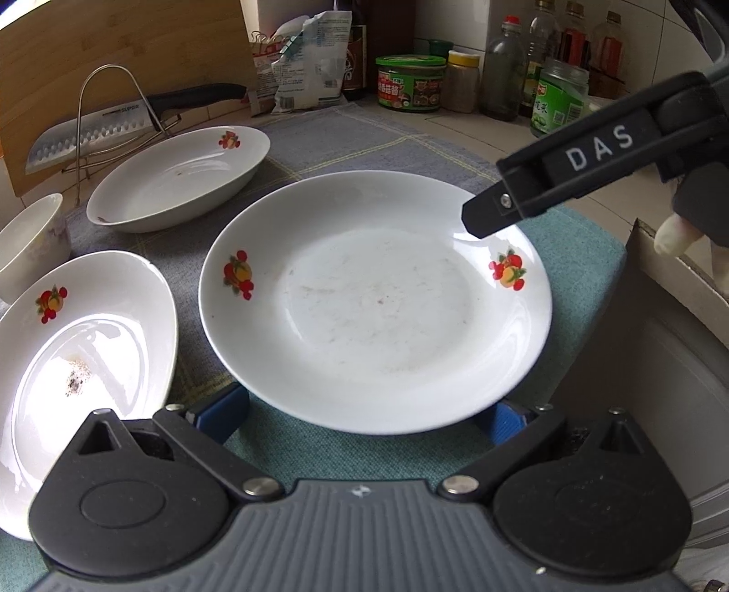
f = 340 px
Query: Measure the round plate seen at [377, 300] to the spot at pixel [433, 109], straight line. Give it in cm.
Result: 38.5
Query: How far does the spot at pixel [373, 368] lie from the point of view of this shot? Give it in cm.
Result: 15.5
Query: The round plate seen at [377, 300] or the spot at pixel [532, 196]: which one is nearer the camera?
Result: spot at pixel [532, 196]
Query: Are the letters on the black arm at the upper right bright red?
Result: No, they're whitish
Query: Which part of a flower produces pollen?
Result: The anther
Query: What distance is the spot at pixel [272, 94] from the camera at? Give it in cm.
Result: 41.5
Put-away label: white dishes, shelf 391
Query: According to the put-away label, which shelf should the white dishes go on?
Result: Shelf 391
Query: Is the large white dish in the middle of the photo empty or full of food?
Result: Empty
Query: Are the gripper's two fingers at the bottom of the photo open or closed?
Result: Open
